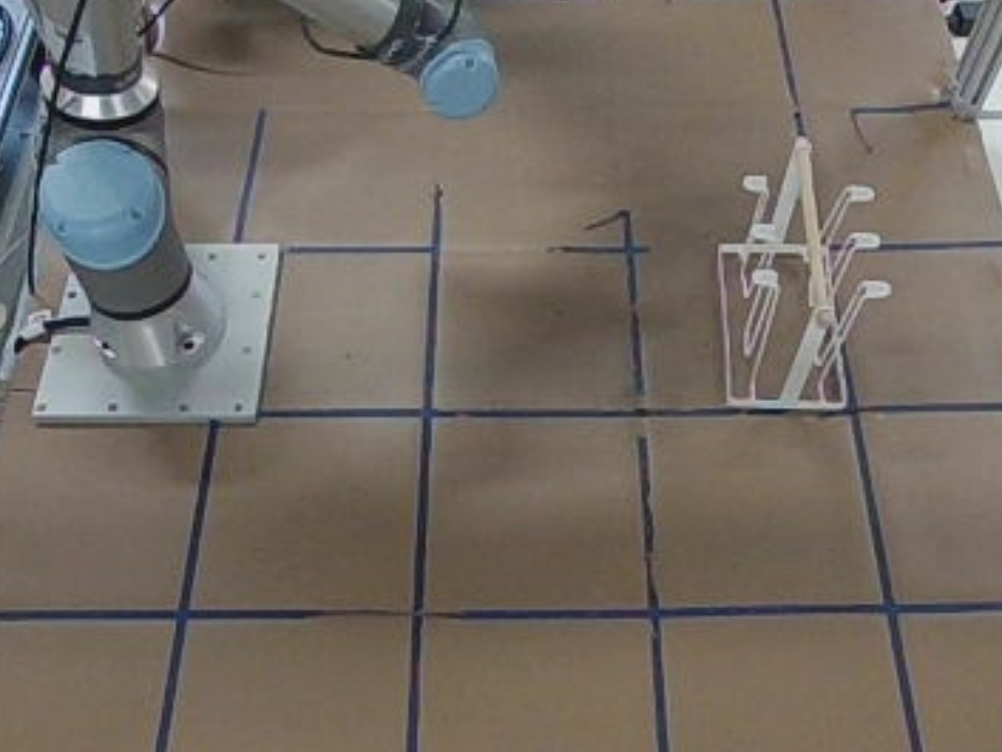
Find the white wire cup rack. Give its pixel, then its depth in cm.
(779, 347), 120.2 cm
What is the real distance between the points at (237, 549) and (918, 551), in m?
0.711
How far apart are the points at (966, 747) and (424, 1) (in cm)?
85.0
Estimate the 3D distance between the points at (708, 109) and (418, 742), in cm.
92.3
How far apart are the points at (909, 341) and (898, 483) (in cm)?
19.4
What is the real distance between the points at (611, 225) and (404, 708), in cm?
65.4
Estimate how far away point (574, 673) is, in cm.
103.1
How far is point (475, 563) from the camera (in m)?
1.090
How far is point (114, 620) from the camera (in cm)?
105.9
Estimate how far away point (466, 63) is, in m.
0.962
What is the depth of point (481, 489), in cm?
113.4
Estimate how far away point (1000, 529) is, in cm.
110.0
